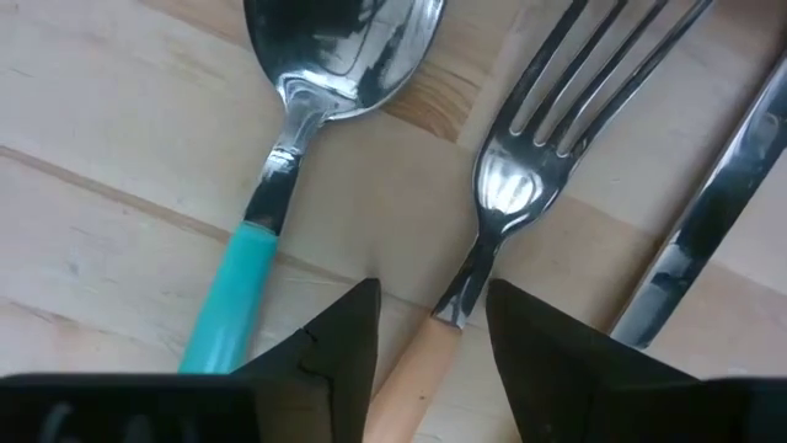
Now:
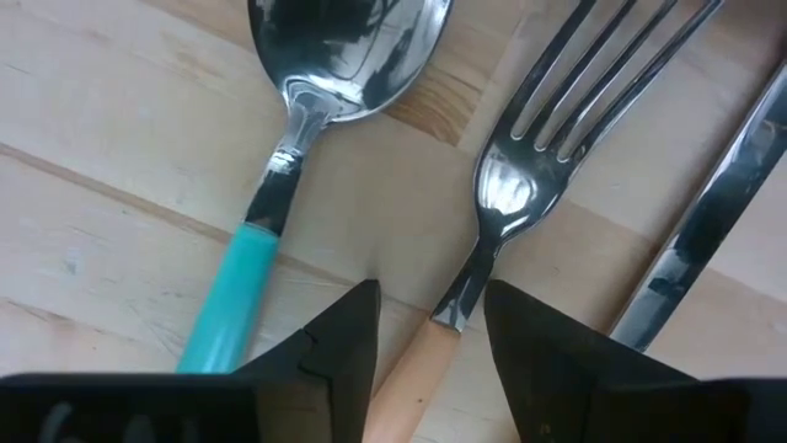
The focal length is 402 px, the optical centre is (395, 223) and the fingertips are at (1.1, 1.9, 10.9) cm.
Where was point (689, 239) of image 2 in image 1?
[691, 234]
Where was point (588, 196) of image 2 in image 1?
[587, 191]
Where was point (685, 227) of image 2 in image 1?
[687, 222]
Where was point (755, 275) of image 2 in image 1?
[762, 268]
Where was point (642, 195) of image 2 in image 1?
[644, 188]
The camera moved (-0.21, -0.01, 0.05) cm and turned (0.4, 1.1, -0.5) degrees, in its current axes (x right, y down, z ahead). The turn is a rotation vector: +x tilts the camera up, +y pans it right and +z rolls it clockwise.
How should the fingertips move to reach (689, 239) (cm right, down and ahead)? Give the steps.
In image 1: (691, 234)
Lens distortion: small
Without the rotation = (691, 234) rotated by (-0.4, -1.1, 0.5) degrees = (679, 239)
Disparity in x = 679 - 689 = -10 px
Pixels from centre = 679 - 395 = 284 px
Depth = (focal length · move right - pixels from centre · move ahead) / disparity = (402 · (-0.21) - 284 · 0.05) / (-10) = (-84.42 - 14.2) / (-10) = -98.62 / (-10) = 9.9 cm
Right of the camera = (x - centre x) · depth / focal length = (689 - 395) · 9.9 / 402 = 7.2 cm
Down from the camera = (y - centre y) · depth / focal length = (239 - 223) · 9.9 / 402 = 0.4 cm
Offset = (right, down, depth) - fingertips = (7.2, 0.4, 9.9) - (1.1, 1.9, 10.9) = (6.1, -1.5, -1.0) cm
Is that point where the fingertips would close? no
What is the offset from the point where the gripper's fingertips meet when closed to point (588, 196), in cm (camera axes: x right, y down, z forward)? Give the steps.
In image 1: (587, 191)
Lens distortion: small
Without the rotation = (587, 191) rotated by (-0.4, -1.1, 0.5) degrees = (578, 196)
Disparity in x = 578 - 588 = -10 px
Pixels from centre = 578 - 395 = 183 px
Depth = (focal length · move right - pixels from centre · move ahead) / disparity = (402 · (-0.21) - 183 · 0.05) / (-10) = (-84.42 - 9.15) / (-10) = -93.57 / (-10) = 9.4 cm
Right of the camera = (x - centre x) · depth / focal length = (588 - 395) · 9.4 / 402 = 4.5 cm
Down from the camera = (y - centre y) · depth / focal length = (196 - 223) · 9.4 / 402 = -0.6 cm
Offset = (right, down, depth) - fingertips = (4.5, -0.6, 9.4) - (1.1, 1.9, 10.9) = (3.4, -2.5, -1.5) cm
Is that point where the fingertips would close? no
